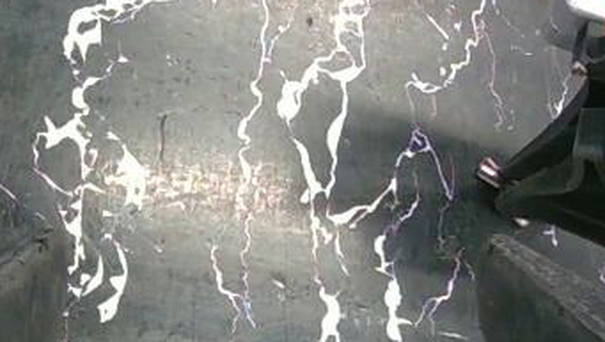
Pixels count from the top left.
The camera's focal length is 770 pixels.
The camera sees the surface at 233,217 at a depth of 14.5 in.
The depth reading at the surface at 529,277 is 4.7 in.
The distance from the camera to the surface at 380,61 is 16.0 in.
